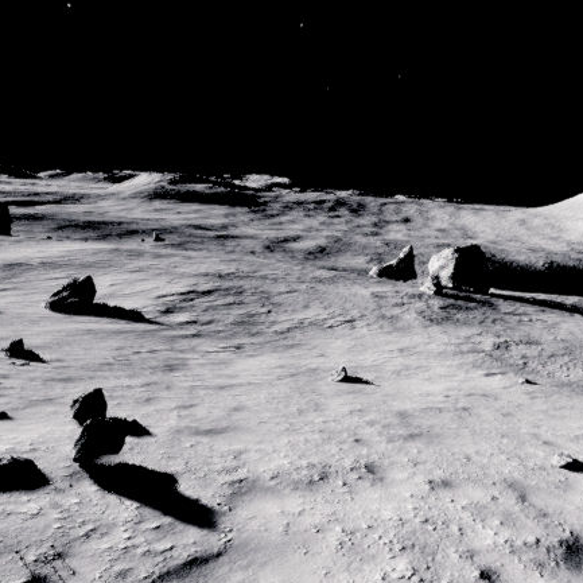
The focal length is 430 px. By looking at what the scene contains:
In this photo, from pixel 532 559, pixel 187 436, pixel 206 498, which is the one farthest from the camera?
pixel 187 436

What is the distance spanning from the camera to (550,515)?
5993 millimetres

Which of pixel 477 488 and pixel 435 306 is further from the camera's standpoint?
pixel 435 306

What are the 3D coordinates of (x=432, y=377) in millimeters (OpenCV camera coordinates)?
(5371, 3208, 16701)

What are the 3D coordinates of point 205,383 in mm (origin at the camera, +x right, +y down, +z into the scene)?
(-2565, 2690, 13377)

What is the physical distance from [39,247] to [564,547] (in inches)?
2739

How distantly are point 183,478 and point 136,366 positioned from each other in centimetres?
963

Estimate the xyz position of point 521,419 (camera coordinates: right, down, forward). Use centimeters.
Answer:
(585, 320, 1126)

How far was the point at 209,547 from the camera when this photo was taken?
4765 mm

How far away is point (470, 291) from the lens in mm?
50849

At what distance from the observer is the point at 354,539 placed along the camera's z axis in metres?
5.09

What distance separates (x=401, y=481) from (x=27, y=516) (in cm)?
488

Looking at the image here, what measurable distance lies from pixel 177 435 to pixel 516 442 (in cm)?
690

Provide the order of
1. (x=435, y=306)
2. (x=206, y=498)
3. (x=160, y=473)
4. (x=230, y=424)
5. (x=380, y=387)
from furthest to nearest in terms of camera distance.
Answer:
(x=435, y=306)
(x=380, y=387)
(x=230, y=424)
(x=160, y=473)
(x=206, y=498)

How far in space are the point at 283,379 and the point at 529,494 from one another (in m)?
9.06

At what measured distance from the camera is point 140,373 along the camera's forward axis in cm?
1404

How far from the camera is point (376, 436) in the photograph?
910cm

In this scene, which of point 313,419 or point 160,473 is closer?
point 160,473

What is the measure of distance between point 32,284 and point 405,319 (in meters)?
29.9

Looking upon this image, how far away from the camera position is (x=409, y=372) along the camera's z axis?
17.5 meters

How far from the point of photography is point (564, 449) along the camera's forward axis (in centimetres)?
899

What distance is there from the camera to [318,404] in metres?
11.5

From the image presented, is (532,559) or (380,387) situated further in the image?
(380,387)
